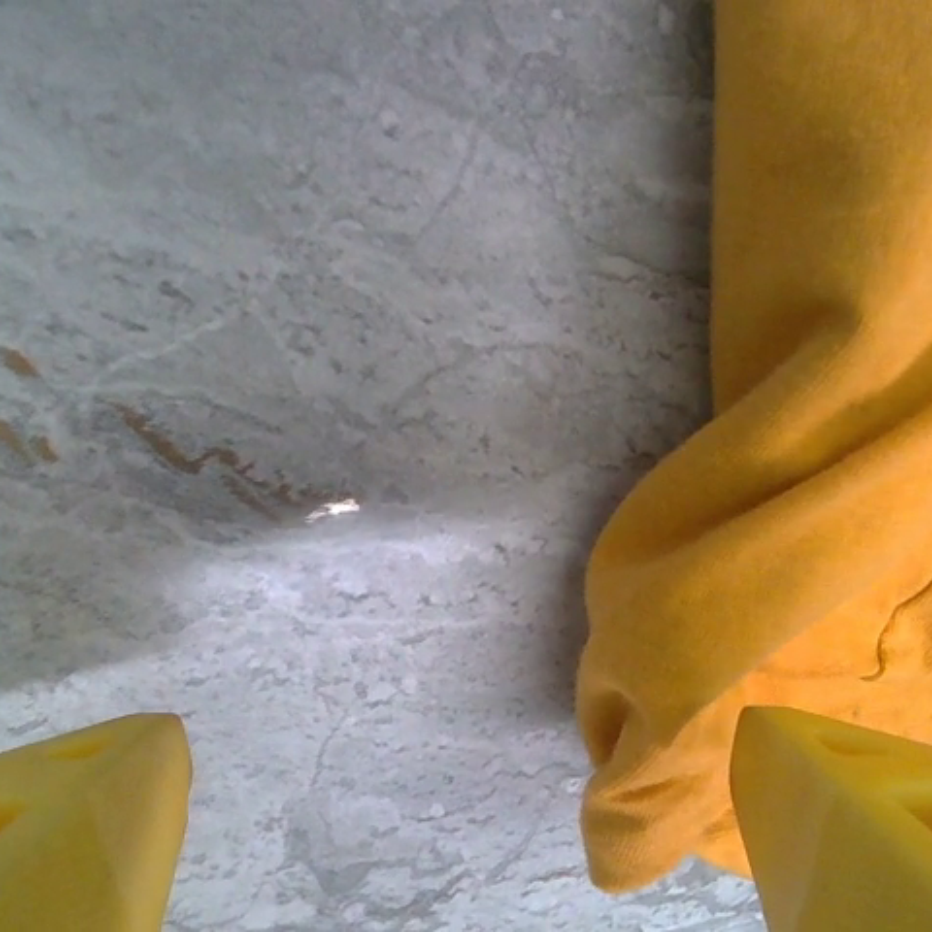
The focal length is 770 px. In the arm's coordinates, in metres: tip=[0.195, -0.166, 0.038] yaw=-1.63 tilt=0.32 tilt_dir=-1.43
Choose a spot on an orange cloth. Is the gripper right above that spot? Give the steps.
Orange cloth: pixel (839, 554)
Where the gripper would land: (401, 631)
Error right in the image ≈ 0.055 m
Error up in the image ≈ 0.017 m
Image right, in the arm's axes = (cos(yaw), sin(yaw)) = (cos(-1.63), sin(-1.63)) = (-0.059, -0.998)
Image up, in the arm's axes = (-sin(yaw), cos(yaw)) = (0.998, -0.059)
Move = error right · image right + error up · image up = 0.055 · (-0.059, -0.998) + 0.017 · (0.998, -0.059) = (0.014, -0.056) m
Target = tip + move = (0.195, -0.166) + (0.014, -0.056) = (0.209, -0.222) m
Length of the move = √(0.014² + (-0.056)²) = 0.058 m
Lined up (within 0.02 m)? 0.058 ≥ 0.02, so no
